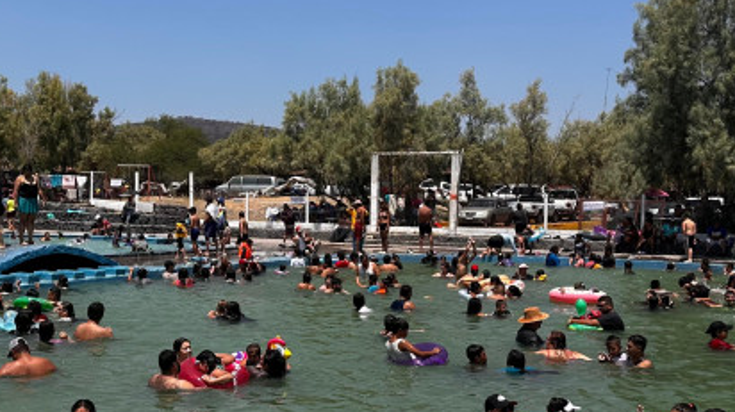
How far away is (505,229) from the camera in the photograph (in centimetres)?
3798

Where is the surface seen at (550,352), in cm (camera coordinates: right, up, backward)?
(264, -215, -1312)

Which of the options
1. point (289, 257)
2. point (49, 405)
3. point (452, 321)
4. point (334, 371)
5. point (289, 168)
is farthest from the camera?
point (289, 168)

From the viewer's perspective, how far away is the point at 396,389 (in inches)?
453

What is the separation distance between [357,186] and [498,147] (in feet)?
39.6

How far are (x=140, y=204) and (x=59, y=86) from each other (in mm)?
17750

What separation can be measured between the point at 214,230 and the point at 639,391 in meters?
17.7

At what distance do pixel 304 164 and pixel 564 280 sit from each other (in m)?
35.5

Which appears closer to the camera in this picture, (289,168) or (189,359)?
(189,359)

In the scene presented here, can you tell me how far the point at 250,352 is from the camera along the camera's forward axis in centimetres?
1155

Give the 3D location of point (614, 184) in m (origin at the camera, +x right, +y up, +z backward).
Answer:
(8.86, 0.73, -33.22)

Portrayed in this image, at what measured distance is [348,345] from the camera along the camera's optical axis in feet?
47.5

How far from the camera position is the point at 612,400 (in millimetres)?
11338

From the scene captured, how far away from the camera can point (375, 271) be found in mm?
21618

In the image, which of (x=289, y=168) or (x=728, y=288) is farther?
(x=289, y=168)

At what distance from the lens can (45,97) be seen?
53.9 metres

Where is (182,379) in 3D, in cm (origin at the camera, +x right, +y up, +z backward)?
(-234, -220, -1082)

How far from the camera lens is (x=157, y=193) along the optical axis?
58.0 meters

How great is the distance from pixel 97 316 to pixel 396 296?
8.51 m

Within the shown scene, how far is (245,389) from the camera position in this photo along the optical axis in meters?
11.0

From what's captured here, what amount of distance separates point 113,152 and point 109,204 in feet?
69.2

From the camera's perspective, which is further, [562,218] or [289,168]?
[289,168]

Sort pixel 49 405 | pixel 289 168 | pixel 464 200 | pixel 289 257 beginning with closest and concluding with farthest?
pixel 49 405
pixel 289 257
pixel 464 200
pixel 289 168
